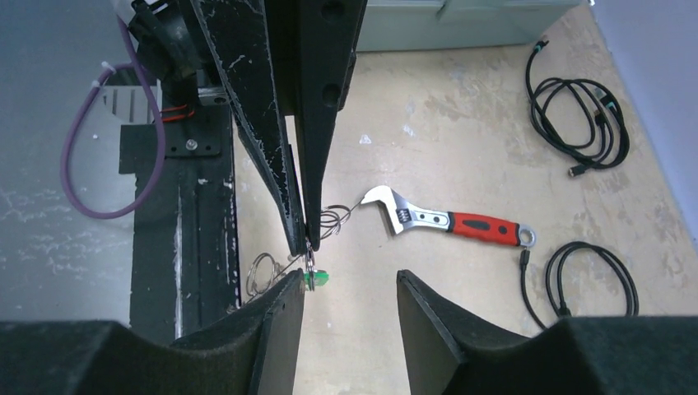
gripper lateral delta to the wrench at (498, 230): right by 7.8 inches
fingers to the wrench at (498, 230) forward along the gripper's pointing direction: 8.9 inches
